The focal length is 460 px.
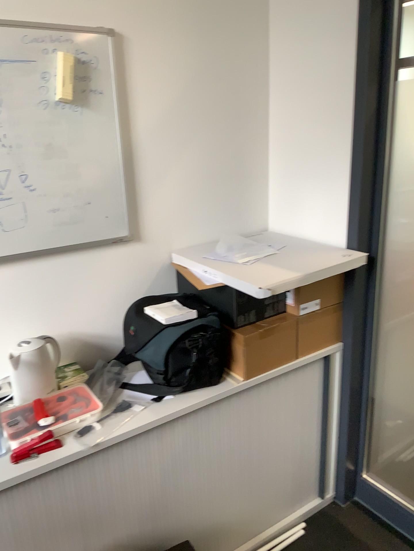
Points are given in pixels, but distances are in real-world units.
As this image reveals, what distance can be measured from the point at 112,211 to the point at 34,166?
300mm

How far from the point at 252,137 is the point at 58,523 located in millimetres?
1553

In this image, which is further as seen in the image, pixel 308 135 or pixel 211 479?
pixel 308 135

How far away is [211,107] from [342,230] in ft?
2.28

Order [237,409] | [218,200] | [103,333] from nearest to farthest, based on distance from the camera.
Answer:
[237,409] → [103,333] → [218,200]

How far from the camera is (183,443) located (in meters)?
1.51

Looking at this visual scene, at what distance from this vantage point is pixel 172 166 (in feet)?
5.73

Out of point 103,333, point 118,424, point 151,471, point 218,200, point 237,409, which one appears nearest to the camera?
point 118,424

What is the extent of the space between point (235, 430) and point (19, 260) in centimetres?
95

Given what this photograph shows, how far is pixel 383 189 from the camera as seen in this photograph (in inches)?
66.5

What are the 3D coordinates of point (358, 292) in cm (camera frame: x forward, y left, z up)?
(176, -58, -9)

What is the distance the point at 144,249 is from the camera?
1.75m

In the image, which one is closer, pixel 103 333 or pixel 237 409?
pixel 237 409

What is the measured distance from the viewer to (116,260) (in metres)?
1.70

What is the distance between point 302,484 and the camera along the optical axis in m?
1.94

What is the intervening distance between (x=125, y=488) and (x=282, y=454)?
685 millimetres

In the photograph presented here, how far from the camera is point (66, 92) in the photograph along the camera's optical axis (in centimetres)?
145

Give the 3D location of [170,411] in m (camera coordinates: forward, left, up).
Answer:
(1.45, 0.11, -0.45)

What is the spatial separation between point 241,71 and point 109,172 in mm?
698

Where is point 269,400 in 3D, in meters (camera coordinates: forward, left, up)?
(1.70, -0.24, -0.49)

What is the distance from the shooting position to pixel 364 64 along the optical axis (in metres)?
1.52

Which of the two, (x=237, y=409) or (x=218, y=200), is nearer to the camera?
(x=237, y=409)

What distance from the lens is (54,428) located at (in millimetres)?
1285
